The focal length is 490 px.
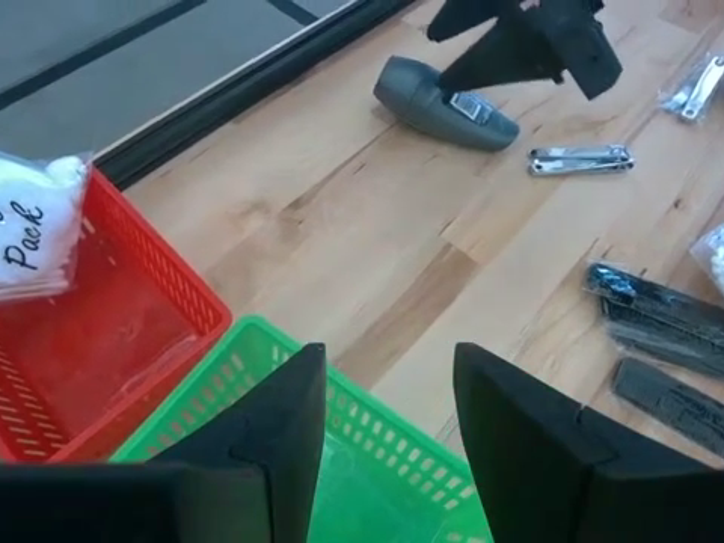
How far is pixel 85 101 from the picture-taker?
5.298ft

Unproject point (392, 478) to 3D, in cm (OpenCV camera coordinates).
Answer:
(1.6, 10.6, 24.8)

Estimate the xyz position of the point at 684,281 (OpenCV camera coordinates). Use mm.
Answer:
(217, 7, 331)

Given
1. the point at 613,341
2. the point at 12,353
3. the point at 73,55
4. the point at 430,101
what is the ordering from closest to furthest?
1. the point at 12,353
2. the point at 613,341
3. the point at 430,101
4. the point at 73,55

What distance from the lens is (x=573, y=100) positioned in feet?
1.372

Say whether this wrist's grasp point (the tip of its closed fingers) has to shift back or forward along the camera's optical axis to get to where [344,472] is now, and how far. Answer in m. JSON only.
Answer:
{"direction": "forward", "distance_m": 0.147}

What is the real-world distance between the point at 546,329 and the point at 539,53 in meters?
0.165

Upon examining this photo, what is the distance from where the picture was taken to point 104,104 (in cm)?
160.9

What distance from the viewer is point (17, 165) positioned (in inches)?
9.56

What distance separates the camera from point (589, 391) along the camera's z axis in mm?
288

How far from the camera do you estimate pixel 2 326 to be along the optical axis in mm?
283

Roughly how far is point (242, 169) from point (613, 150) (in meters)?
0.283

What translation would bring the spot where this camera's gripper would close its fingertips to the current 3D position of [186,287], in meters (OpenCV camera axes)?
(-0.101, -0.012, 0.146)

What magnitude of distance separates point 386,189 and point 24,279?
0.233m

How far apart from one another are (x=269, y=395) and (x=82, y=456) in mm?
184

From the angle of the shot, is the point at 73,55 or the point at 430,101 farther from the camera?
the point at 73,55

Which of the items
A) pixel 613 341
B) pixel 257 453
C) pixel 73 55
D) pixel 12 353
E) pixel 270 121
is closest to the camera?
pixel 257 453

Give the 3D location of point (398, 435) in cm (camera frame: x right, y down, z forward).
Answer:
(1.7, 7.5, 22.2)

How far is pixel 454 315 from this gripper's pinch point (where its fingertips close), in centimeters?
20.7

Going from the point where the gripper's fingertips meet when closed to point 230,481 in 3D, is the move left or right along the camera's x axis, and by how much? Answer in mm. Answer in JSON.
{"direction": "left", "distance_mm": 20}

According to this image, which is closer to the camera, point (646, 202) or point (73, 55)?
point (646, 202)

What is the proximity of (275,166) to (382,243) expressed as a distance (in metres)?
0.103

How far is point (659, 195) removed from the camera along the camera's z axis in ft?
1.210

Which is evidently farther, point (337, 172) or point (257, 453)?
point (337, 172)

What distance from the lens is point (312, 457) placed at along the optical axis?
0.276 ft

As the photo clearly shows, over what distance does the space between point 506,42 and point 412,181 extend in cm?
11.1

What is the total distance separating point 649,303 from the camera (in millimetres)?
313
